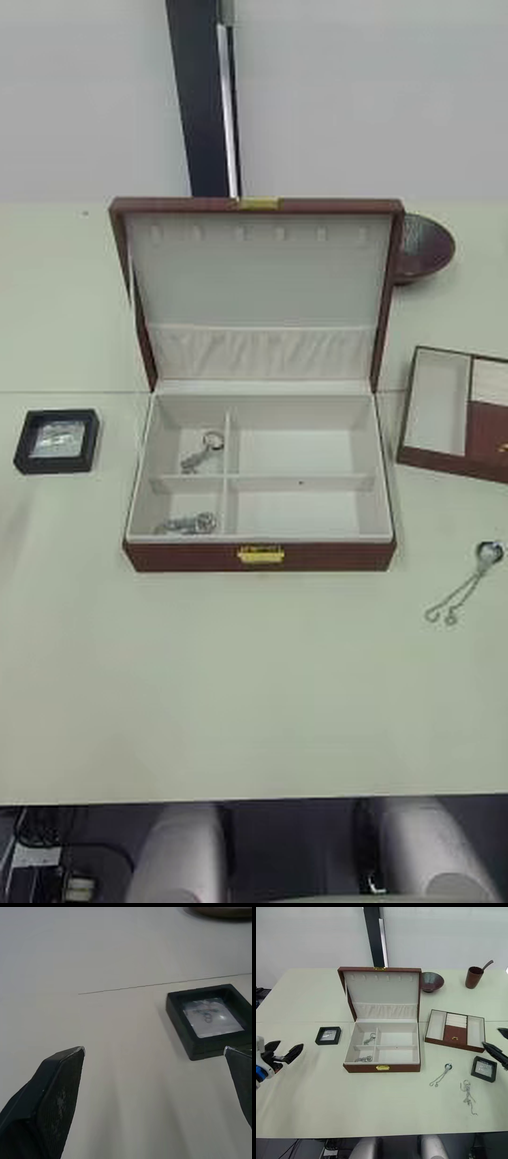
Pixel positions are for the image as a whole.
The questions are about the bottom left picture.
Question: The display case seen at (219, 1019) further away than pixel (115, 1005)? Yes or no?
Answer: no

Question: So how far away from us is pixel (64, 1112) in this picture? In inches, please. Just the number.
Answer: 2.9

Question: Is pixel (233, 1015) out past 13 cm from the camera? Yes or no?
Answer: yes

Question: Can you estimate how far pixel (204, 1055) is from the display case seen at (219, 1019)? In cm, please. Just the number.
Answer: 4.3

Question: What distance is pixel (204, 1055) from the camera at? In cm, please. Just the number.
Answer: 16.5

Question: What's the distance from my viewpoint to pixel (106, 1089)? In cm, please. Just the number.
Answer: 15.6

